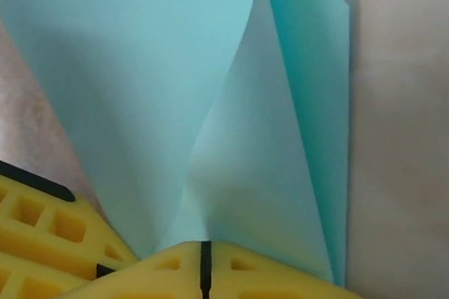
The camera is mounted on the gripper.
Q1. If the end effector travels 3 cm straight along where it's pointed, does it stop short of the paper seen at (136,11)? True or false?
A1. True

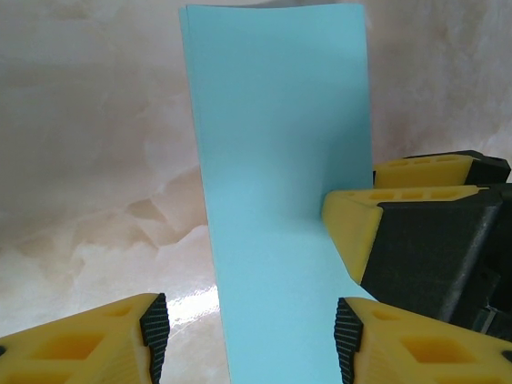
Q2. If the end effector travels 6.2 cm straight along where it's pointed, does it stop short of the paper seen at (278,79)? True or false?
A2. True

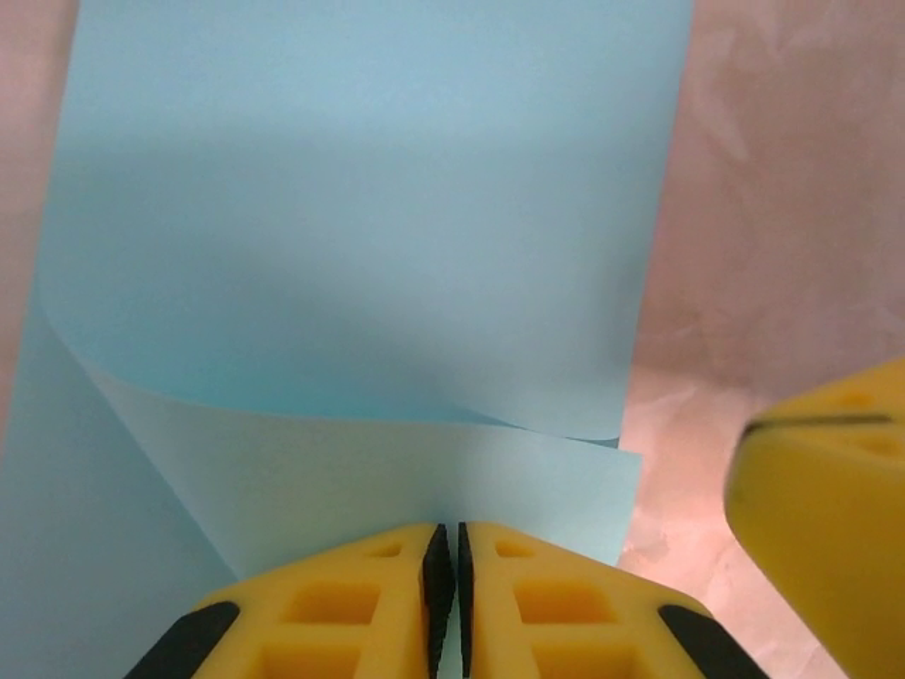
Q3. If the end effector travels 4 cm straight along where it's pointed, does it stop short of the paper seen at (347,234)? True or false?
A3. False

